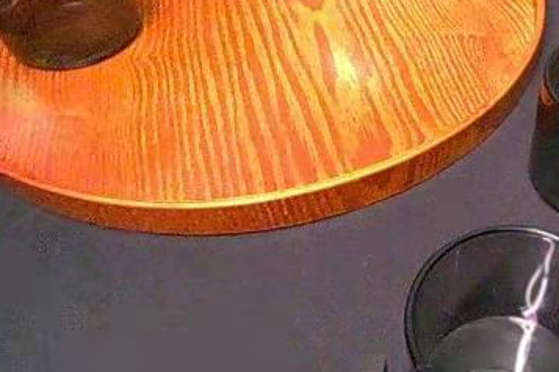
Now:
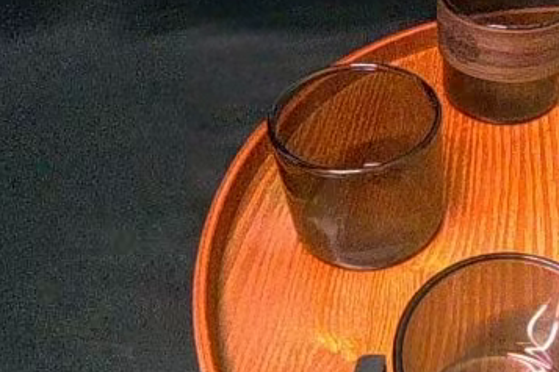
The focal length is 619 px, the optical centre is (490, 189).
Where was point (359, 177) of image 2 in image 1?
out of view
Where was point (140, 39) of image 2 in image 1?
out of view
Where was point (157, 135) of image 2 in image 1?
out of view
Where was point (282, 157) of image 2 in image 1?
out of view
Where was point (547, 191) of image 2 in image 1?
out of view
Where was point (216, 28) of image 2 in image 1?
out of view
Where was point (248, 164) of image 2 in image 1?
out of view
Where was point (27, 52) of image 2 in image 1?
out of view
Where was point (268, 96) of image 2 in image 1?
out of view
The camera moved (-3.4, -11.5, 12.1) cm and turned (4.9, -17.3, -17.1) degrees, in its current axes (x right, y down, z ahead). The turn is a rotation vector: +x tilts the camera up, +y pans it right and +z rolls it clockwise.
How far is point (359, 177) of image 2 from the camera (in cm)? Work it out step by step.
Match in image 1: out of view, so can't triangulate
Estimated depth ≈ 21.6 cm
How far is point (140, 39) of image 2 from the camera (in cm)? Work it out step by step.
Match in image 1: out of view, so can't triangulate
Estimated depth ≈ 38.0 cm
